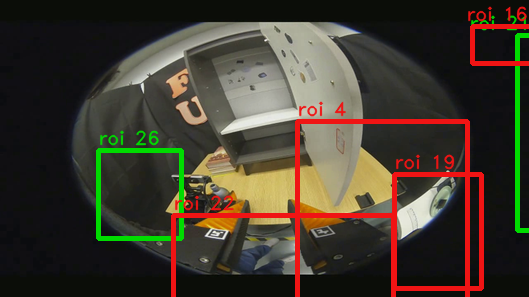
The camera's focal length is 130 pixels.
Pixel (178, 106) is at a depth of 0.818 m.
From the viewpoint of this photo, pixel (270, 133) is 0.994 m away.
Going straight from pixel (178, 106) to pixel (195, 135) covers 0.388 m.
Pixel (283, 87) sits 0.742 m from the camera.
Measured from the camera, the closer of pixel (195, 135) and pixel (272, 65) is pixel (272, 65).
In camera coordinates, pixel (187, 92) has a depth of 0.785 m.
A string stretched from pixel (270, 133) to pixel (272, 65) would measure 0.633 m.
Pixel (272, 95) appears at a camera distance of 0.780 m.
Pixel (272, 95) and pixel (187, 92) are 0.750 m apart.
